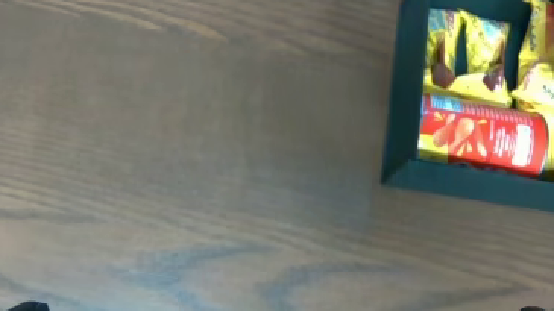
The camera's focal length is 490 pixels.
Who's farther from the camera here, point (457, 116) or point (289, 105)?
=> point (289, 105)
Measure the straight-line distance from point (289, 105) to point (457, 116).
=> 14.4 centimetres
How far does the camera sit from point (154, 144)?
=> 42.2 centimetres
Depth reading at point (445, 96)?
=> 38.4 centimetres
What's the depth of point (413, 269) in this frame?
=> 40.2 centimetres
